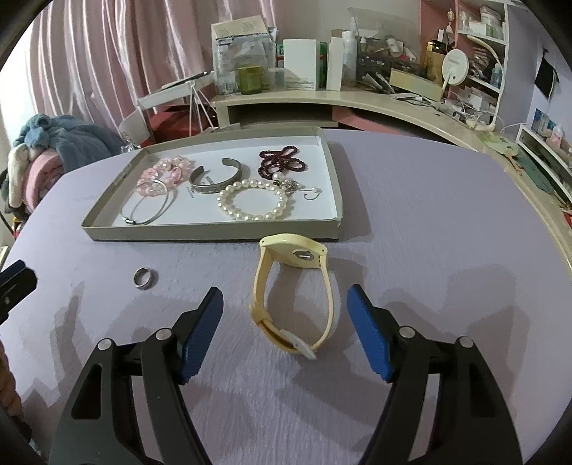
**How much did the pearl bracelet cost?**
Can't tell from the photo.

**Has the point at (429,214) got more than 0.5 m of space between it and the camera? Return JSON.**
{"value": false}

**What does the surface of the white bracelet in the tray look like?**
It is made up of a row of round, pearl-like beads.

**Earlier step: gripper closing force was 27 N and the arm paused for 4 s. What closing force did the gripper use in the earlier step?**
27 N

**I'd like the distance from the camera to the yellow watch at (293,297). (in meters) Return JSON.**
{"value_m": 0.157}

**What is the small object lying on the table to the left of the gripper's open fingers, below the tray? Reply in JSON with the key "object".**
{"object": "ring"}

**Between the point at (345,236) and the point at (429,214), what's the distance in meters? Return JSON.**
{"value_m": 0.108}

